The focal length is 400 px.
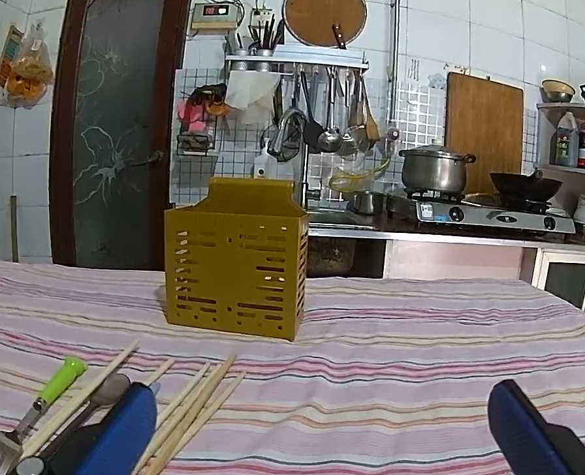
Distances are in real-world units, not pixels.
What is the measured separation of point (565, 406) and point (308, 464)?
22.0 centimetres

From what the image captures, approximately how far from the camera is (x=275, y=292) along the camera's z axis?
0.415 metres

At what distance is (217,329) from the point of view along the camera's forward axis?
0.433 m

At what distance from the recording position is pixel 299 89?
62.78 inches

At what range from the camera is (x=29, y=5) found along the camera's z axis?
57.45 inches

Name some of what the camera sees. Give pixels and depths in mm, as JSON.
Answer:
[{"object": "chopsticks", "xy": [187, 417], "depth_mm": 263}, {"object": "table", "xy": [417, 424], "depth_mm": 260}, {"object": "fork", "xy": [35, 417], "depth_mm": 230}, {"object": "spoon", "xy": [102, 394], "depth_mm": 278}]

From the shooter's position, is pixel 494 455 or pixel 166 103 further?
pixel 166 103

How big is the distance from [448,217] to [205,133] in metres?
0.953

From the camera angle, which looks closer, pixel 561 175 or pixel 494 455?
pixel 494 455

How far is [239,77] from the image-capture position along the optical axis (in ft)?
4.878

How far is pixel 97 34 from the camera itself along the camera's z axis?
157.1 centimetres

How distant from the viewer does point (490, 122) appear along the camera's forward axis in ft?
5.553

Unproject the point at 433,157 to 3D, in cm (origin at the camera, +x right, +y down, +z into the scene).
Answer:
(49.1, -28.8, 133.9)

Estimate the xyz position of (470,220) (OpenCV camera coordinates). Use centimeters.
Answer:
(59.7, -6.5, 126.3)

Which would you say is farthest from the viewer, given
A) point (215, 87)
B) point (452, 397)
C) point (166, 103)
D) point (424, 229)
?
point (166, 103)

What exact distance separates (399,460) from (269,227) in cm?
25.6

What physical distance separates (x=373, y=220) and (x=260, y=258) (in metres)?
1.042

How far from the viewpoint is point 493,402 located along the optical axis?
99 millimetres
